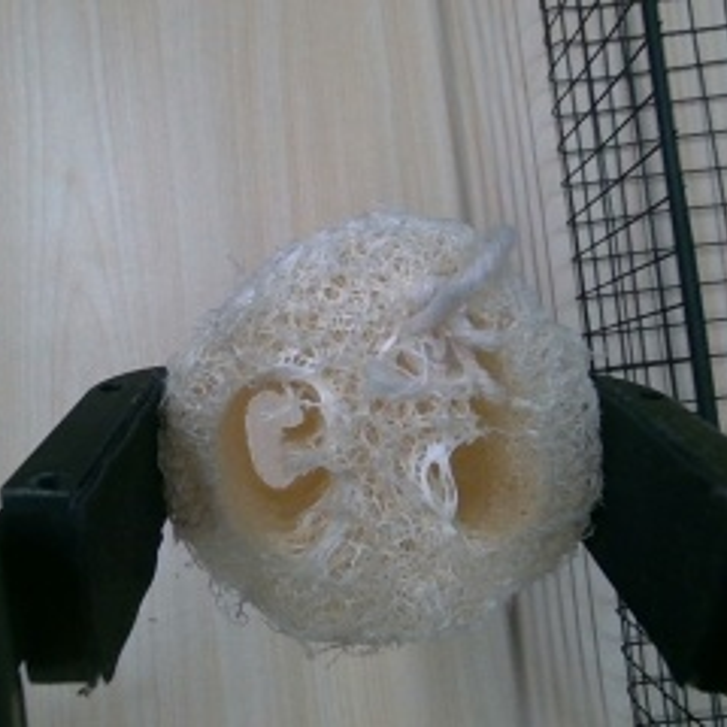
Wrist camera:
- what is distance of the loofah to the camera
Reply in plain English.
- It's about 7.5 cm away.
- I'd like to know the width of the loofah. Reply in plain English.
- 5.2 cm wide.
